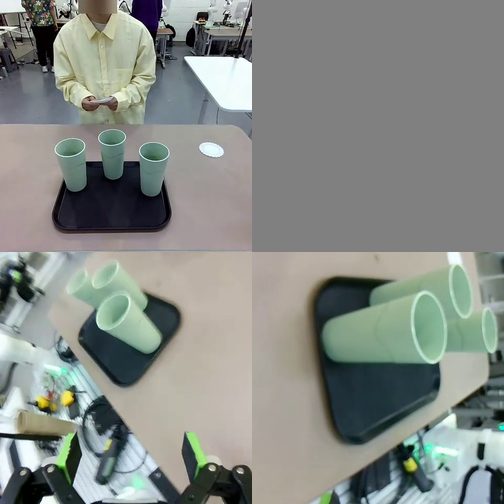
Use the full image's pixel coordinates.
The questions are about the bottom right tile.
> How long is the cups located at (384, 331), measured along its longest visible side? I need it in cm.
close to 17.4 centimetres
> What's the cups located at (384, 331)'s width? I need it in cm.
I'd estimate 7.3 centimetres.
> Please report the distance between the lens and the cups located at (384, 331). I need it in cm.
34.0 centimetres.
